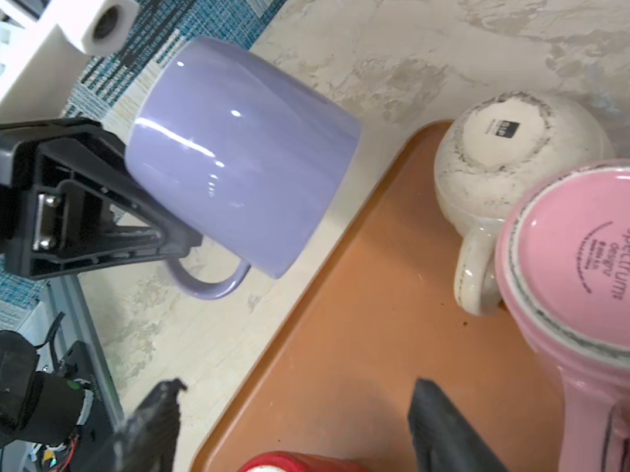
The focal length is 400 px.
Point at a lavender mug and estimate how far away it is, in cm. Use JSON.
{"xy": [241, 148], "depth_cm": 16.3}
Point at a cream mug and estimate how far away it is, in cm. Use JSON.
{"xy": [522, 136], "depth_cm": 22.3}
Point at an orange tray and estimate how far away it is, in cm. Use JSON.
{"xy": [378, 326], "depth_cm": 30.9}
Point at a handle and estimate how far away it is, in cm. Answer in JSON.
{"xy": [596, 436], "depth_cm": 15.0}
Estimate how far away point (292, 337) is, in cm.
35.0
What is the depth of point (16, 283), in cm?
67.8
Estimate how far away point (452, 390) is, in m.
0.258
